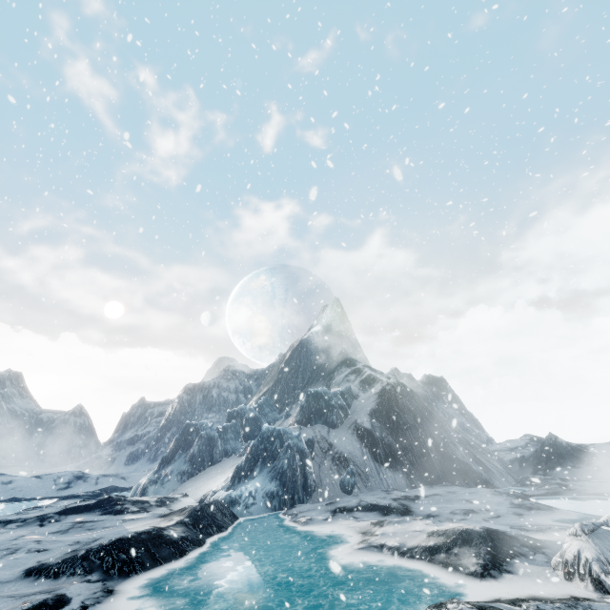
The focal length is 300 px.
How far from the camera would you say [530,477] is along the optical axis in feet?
87.2

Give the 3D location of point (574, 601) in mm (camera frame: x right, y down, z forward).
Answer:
(6262, 6905, 7094)

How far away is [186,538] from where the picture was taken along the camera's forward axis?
45.3ft

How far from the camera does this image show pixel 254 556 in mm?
13180

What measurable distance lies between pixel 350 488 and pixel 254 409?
78.4 ft

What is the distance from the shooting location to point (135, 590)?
9758 mm

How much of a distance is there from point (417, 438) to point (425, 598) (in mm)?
22759

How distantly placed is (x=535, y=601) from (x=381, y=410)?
87.5 ft

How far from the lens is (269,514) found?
20.7m

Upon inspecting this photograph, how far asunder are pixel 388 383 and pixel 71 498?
3572cm

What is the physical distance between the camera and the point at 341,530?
15375mm

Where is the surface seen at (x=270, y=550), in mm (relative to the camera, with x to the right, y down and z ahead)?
(-1579, 11140, 13844)

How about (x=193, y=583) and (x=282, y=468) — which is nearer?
(x=193, y=583)

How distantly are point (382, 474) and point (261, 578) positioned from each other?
58.4 feet

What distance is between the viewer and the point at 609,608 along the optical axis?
693cm

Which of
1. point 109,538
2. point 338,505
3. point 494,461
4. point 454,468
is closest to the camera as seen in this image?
point 109,538

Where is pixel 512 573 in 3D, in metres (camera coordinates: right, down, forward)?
(6.18, 7.99, 9.09)

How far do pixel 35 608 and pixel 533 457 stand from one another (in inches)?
1657

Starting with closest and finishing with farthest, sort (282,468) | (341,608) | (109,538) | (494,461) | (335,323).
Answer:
(341,608), (109,538), (282,468), (494,461), (335,323)

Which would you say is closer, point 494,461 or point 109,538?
point 109,538

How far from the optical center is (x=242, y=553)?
1365cm

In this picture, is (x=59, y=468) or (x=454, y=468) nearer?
(x=454, y=468)

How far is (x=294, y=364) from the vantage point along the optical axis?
2124 inches
